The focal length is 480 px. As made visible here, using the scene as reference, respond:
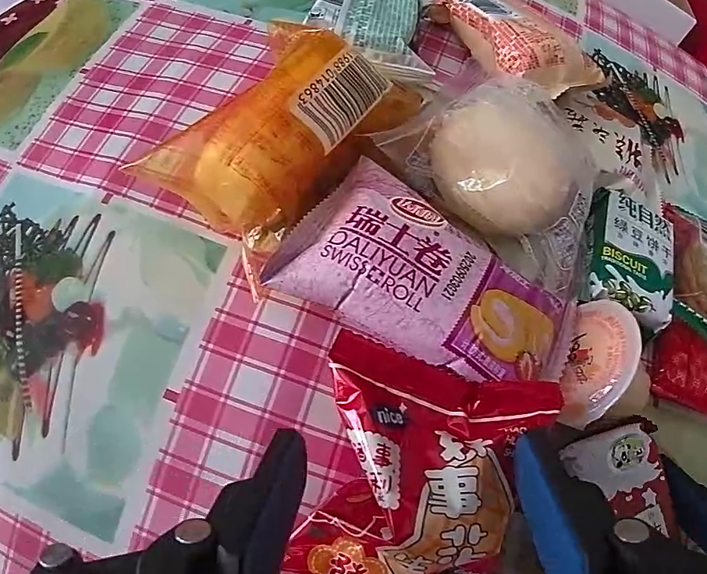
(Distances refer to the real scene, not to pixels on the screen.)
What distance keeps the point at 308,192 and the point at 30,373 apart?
11.8 centimetres

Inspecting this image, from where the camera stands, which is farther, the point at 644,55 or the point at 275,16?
the point at 644,55

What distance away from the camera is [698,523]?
126mm

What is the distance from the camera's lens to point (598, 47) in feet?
0.876

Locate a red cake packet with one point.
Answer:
(424, 483)

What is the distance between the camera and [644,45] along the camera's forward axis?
0.913ft

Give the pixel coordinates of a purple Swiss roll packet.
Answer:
(408,272)

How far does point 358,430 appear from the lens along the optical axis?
11.8 cm

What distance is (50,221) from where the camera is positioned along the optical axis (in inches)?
6.54

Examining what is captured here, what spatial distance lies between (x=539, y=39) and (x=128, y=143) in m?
0.191

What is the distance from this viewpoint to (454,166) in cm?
17.1

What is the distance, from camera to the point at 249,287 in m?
0.168

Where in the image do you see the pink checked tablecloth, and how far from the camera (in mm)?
[42, 156], 178 mm

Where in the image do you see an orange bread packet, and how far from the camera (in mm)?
(275, 132), 142 mm

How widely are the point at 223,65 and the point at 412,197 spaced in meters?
0.127

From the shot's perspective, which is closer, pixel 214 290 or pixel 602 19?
pixel 214 290

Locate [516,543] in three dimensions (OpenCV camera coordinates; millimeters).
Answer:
(55, 90, 143)

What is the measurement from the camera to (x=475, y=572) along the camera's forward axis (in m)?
0.114

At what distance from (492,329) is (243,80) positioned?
16.1cm

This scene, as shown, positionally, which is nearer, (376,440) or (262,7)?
(376,440)

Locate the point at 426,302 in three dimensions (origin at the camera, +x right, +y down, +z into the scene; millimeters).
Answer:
(21, 5, 138)
